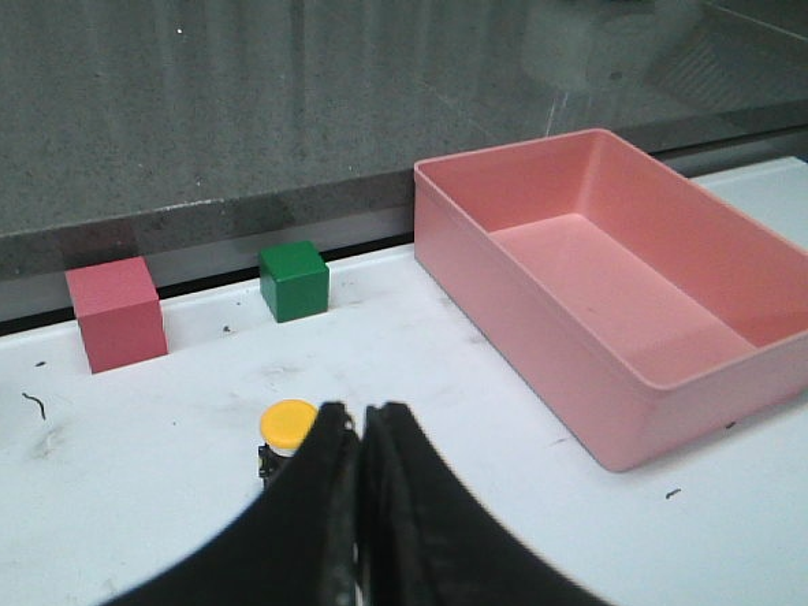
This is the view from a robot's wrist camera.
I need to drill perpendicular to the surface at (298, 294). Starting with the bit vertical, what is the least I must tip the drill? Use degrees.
89°
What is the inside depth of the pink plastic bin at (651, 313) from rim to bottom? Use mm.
97 millimetres
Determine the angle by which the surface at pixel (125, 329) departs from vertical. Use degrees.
0°
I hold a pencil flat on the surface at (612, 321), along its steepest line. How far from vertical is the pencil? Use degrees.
88°
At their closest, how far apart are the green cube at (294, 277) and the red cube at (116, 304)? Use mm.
89 millimetres
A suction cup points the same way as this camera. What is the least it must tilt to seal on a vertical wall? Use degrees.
39°
